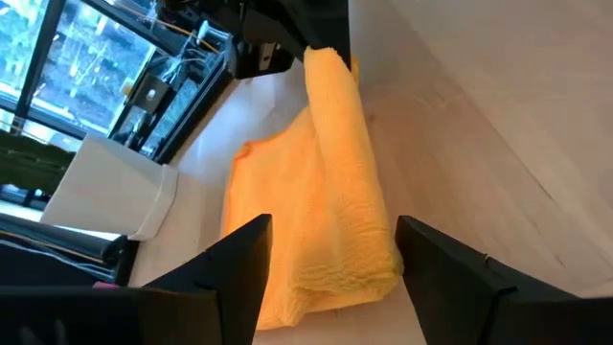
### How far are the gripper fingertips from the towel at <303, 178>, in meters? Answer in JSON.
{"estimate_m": 0.099}

